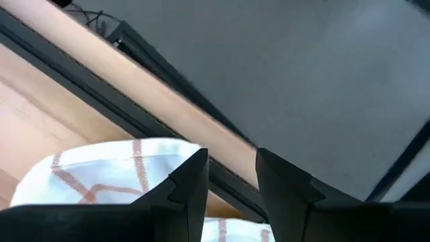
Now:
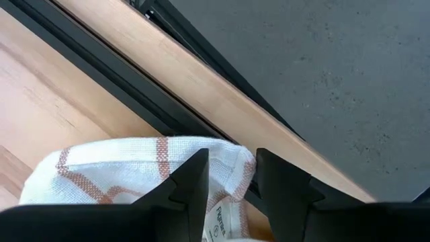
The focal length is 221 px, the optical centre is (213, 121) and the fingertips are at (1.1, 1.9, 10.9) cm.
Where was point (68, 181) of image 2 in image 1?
[59, 179]
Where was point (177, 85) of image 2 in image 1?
[147, 102]
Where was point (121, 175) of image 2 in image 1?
[104, 172]
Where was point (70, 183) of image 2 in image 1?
[61, 181]
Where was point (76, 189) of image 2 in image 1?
[66, 186]
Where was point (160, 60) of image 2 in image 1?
[134, 84]
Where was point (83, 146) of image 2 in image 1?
[74, 149]
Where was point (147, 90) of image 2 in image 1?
[124, 106]
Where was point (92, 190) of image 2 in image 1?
[78, 187]
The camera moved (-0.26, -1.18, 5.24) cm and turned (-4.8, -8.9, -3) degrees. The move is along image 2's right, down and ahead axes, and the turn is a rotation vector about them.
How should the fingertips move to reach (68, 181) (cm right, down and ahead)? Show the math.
In image 1: (59, 179)
Lens distortion: small
Corrected for the turn = (59, 179) rotated by (4.8, 8.9, 3) degrees = (105, 149)
Parallax in x = 105 - 68 = 37 px
Pixels from centre = 105 - 213 = -108 px
Depth = (focal length * move right - pixels from centre * move ahead) / parallax = (221 * (-0.26) - (-108) * 5.24) / 37 = (-57.46 - (-565.92)) / 37 = 508.46 / 37 = 13.7 cm
Right of the camera = (x - centre x) * depth / focal length = (68 - 213) * 13.7 / 221 = -9.0 cm
Down from the camera = (y - centre y) * depth / focal length = (181 - 121) * 13.7 / 221 = 3.7 cm
Offset = (right, down, depth) - fingertips = (-9.0, 3.7, 13.7) - (1.1, 1.9, 10.9) = (-10.1, 1.8, 2.8) cm
Between the fingers? no
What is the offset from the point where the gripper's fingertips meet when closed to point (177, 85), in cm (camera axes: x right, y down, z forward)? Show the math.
In image 1: (147, 102)
Lens distortion: small
Corrected for the turn = (147, 102) rotated by (4.8, 8.9, 3) degrees = (184, 82)
Parallax in x = 184 - 177 = 7 px, too small to triangulate
Depth: about 13.7 cm
Right of the camera = (x - centre x) * depth / focal length = (177 - 213) * 13.7 / 221 = -2.2 cm
Down from the camera = (y - centre y) * depth / focal length = (85 - 121) * 13.7 / 221 = -2.2 cm
Offset = (right, down, depth) - fingertips = (-2.2, -2.2, 13.7) - (1.1, 1.9, 10.9) = (-3.3, -4.1, 2.8) cm
Between the fingers? no
